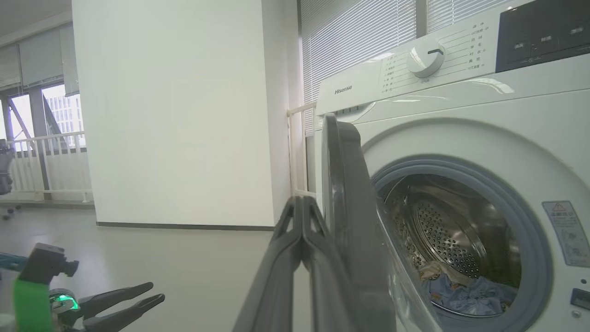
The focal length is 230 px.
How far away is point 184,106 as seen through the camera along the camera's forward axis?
193.9 centimetres

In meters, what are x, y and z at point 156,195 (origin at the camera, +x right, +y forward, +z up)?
(-1.311, 2.144, -0.101)

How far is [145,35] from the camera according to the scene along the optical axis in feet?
6.16

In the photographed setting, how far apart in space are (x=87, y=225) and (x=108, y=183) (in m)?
0.63

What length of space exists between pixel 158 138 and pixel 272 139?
3.423 feet

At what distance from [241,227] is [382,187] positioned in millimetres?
1781

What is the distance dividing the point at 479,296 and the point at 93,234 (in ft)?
9.37

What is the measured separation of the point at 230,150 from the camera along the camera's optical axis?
1.95 meters

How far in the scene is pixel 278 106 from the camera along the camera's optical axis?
201.7 cm

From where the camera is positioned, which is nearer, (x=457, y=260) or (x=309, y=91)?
(x=457, y=260)

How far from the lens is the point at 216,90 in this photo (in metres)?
1.87

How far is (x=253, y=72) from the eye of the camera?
180.0 cm

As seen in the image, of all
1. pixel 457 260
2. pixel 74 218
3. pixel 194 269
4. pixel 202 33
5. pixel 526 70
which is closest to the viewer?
pixel 526 70

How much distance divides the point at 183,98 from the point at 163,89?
8.01 inches

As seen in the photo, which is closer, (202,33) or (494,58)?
(494,58)

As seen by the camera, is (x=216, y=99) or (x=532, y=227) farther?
(x=216, y=99)

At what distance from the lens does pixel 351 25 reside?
5.450 feet

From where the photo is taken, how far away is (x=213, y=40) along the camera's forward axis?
179.3cm

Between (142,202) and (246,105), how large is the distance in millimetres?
1404

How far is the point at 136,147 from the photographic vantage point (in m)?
2.09

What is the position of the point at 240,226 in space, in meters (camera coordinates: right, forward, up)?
(-0.489, 2.078, -0.382)

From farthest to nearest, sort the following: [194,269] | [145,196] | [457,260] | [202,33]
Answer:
[145,196]
[202,33]
[194,269]
[457,260]

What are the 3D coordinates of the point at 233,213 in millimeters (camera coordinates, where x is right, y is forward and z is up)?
(-551, 2041, -262)
